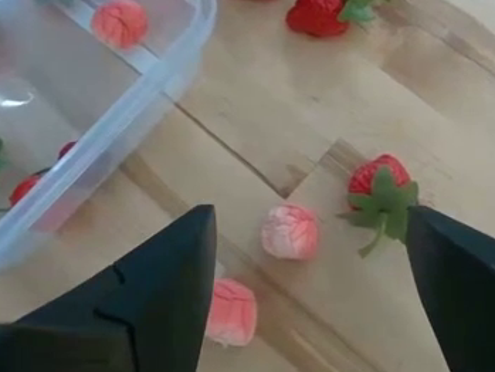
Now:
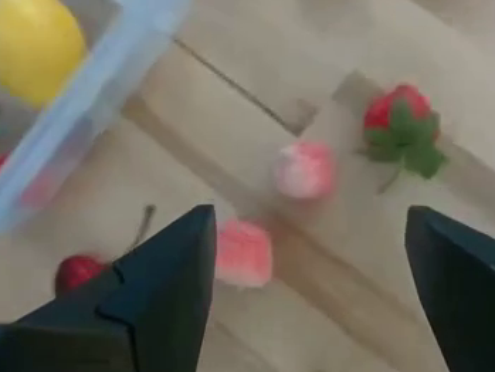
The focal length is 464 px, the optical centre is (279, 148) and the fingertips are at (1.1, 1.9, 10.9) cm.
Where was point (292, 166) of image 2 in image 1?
[279, 227]
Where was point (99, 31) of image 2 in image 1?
[113, 91]
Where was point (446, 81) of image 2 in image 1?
[424, 154]
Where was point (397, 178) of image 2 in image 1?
[378, 242]
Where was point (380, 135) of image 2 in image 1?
[363, 200]
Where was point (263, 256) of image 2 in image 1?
[248, 314]
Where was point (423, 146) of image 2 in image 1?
[403, 213]
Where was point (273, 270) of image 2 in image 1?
[256, 328]
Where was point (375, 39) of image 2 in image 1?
[359, 112]
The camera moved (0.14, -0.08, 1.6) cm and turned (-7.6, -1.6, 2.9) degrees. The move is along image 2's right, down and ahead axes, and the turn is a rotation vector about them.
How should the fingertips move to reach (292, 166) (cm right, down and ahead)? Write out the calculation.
Match in image 1: (279, 227)
Lens distortion: small
Without the rotation = (279, 227) rotated by (7.6, 1.6, -2.9) degrees = (294, 164)
Shift in x = 294 - 292 = 2 px, too small to triangulate
Estimated depth: about 19.5 cm
Right of the camera = (x - centre x) * depth / focal length = (292 - 279) * 19.5 / 464 = 0.5 cm
Down from the camera = (y - centre y) * depth / focal length = (166 - 148) * 19.5 / 464 = 0.8 cm
Offset = (right, down, depth) - fingertips = (0.5, 0.8, 19.5) - (1.1, 1.9, 10.9) = (-0.6, -1.1, 8.6) cm
Between the fingers? no
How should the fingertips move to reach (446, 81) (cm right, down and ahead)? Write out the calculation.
Match in image 1: (424, 154)
Lens distortion: small
Without the rotation = (424, 154) rotated by (7.6, 1.6, -2.9) degrees = (438, 84)
Shift in x = 438 - 446 = -8 px, too small to triangulate
Estimated depth: about 21.8 cm
Right of the camera = (x - centre x) * depth / focal length = (446 - 279) * 21.8 / 464 = 7.8 cm
Down from the camera = (y - centre y) * depth / focal length = (81 - 148) * 21.8 / 464 = -3.1 cm
Offset = (right, down, depth) - fingertips = (7.8, -3.1, 21.8) - (1.1, 1.9, 10.9) = (6.7, -5.0, 10.9) cm
Between the fingers? no
